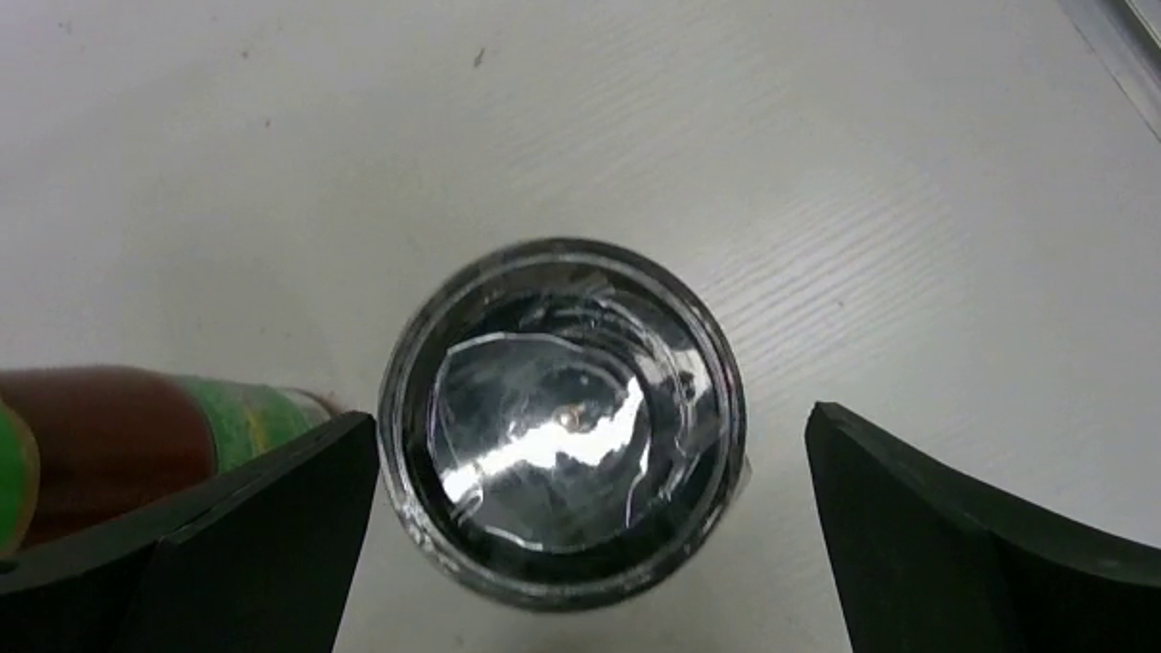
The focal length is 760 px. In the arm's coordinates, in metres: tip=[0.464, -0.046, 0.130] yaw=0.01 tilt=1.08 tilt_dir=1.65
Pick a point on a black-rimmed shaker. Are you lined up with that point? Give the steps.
Black-rimmed shaker: at (560, 418)
Spot straight below the gripper: (591, 425)
Offset right in the picture ≈ 0.000 m
Offset up in the picture ≈ -0.001 m
Picture right, in the arm's axes = (cos(yaw), sin(yaw)) = (cos(0.01), sin(0.01)) = (1.000, 0.010)
Picture up, in the arm's axes = (-sin(yaw), cos(yaw)) = (-0.010, 1.000)
Move = offset right × picture right + offset up × picture up = 0.000 × (1.000, 0.010) + (-0.001) × (-0.010, 1.000) = (0.000, -0.001) m
Goal = tip + move = (0.464, -0.046) + (0.000, -0.001) = (0.464, -0.047) m
Distance to move = √(0.000² + (-0.001)²) = 0.001 m
Lined up (within 0.02 m)? 0.001 < 0.02, so yes
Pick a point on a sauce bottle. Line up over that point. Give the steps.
Sauce bottle: at (135, 447)
Spot straight below the gripper: (591, 425)
Offset right in the picture ≈ -0.099 m
Offset up in the picture ≈ -0.003 m
Picture right, in the arm's axes = (cos(yaw), sin(yaw)) = (cos(0.01), sin(0.01)) = (1.000, 0.010)
Picture up, in the arm's axes = (-sin(yaw), cos(yaw)) = (-0.010, 1.000)
Move = offset right × picture right + offset up × picture up = -0.099 × (1.000, 0.010) + (-0.003) × (-0.010, 1.000) = (-0.099, -0.004) m
Goal = tip + move = (0.464, -0.046) + (-0.099, -0.004) = (0.365, -0.050) m
Distance to move = √((-0.099)² + (-0.004)²) = 0.099 m
Already lined up (within 0.02 m)? 0.099 ≥ 0.02, so no
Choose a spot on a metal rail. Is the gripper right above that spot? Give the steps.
Metal rail: at (1121, 23)
Spot straight below the gripper: (591, 425)
Offset right in the picture ≈ 0.170 m
Offset up in the picture ≈ 0.144 m
Picture right, in the arm's axes = (cos(yaw), sin(yaw)) = (cos(0.01), sin(0.01)) = (1.000, 0.010)
Picture up, in the arm's axes = (-sin(yaw), cos(yaw)) = (-0.010, 1.000)
Move = offset right × picture right + offset up × picture up = 0.170 × (1.000, 0.010) + 0.144 × (-0.010, 1.000) = (0.169, 0.146) m
Goal = tip + move = (0.464, -0.046) + (0.169, 0.146) = (0.633, 0.100) m
Distance to move = √(0.169² + 0.146²) = 0.223 m
Lined up (within 0.02 m)? 0.223 ≥ 0.02, so no
